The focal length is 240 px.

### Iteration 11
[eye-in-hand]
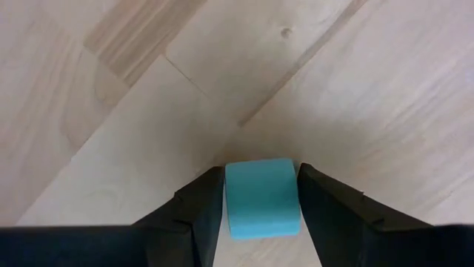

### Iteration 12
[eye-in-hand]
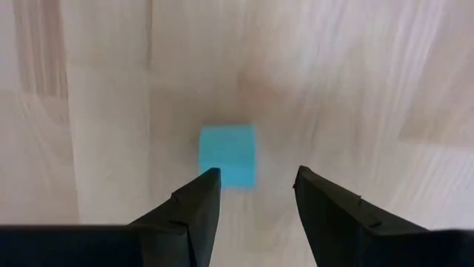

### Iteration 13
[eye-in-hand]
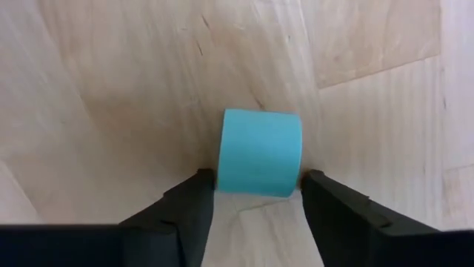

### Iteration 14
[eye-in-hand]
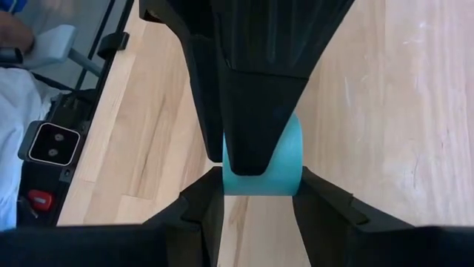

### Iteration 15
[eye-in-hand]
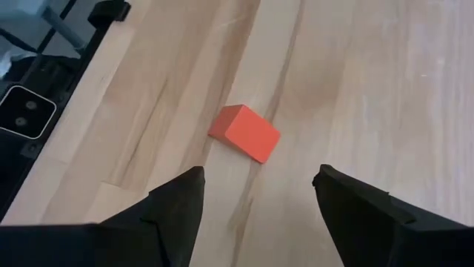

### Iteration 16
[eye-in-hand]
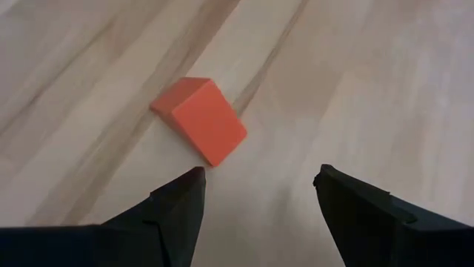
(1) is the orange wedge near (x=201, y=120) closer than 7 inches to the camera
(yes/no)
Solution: Yes.
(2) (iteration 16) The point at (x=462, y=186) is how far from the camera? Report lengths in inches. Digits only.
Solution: 5.8
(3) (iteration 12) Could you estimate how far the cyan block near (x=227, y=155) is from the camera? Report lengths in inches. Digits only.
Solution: 4.7
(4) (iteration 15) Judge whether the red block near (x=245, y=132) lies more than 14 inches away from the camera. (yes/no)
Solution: No.
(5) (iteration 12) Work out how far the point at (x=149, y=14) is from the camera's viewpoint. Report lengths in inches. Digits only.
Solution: 4.8
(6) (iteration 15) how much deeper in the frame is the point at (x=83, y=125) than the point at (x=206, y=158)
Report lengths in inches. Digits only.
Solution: 1.8
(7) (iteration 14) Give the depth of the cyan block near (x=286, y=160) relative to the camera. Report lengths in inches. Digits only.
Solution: 3.5
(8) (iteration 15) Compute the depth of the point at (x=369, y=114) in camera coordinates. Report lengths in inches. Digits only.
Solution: 7.4
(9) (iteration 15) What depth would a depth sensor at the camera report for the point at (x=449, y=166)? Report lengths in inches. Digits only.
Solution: 6.5
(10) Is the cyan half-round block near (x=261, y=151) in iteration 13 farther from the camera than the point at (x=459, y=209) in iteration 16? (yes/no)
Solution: No.
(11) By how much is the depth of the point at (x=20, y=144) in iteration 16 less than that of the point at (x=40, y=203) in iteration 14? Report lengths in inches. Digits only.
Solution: 14.1
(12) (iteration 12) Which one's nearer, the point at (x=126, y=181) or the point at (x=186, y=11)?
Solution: point at (x=186, y=11)
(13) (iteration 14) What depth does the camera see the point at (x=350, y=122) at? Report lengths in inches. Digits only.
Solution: 7.1
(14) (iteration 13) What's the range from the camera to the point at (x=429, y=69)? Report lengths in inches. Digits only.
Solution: 3.6
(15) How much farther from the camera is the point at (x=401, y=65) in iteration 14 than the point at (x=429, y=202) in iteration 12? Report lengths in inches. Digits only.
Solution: 1.4
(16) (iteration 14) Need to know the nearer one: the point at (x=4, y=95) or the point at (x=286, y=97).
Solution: point at (x=286, y=97)
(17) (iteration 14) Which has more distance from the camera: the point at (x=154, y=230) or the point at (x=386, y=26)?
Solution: point at (x=386, y=26)
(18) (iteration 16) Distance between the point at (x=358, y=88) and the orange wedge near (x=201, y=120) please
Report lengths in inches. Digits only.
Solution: 4.5
